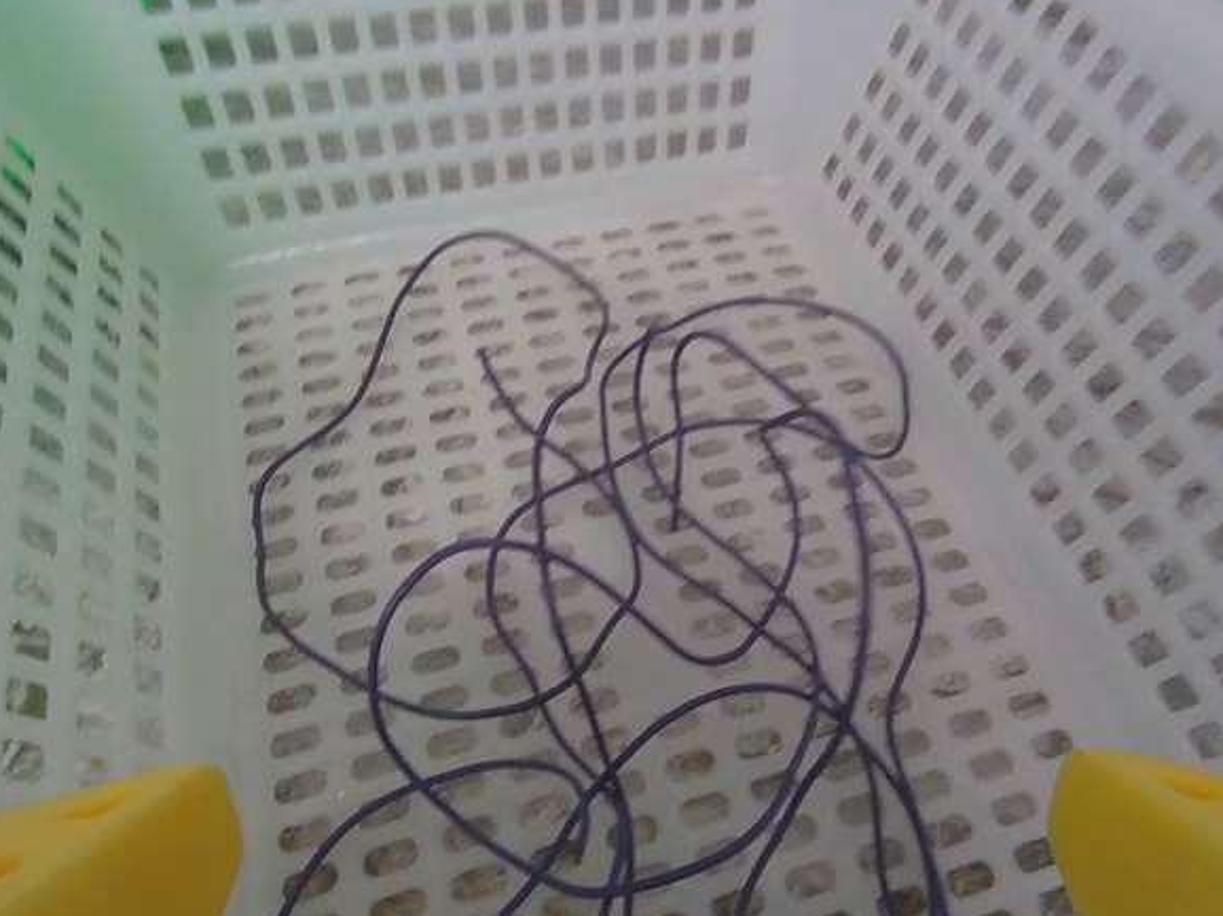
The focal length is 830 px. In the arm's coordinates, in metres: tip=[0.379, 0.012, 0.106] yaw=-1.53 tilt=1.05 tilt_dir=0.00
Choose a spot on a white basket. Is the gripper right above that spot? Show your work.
White basket: at (1044, 172)
Spot straight below the gripper: (620, 903)
Offset right in the picture ~ 0.098 m
Offset up in the picture ~ 0.142 m
Picture right, in the arm's axes = (cos(yaw), sin(yaw)) = (cos(-1.53), sin(-1.53)) = (0.041, -0.999)
Picture up, in the arm's axes = (-sin(yaw), cos(yaw)) = (0.999, 0.041)
Move = offset right * picture right + offset up * picture up = 0.098 * (0.041, -0.999) + 0.142 * (0.999, 0.041) = (0.146, -0.092) m
Target = tip + move = (0.379, 0.012) + (0.146, -0.092) = (0.525, -0.080) m
Distance to move = sqrt(0.146**2 + (-0.092)**2) = 0.173 m
Lined up (within 0.02 m)? 0.173 >= 0.02, so no
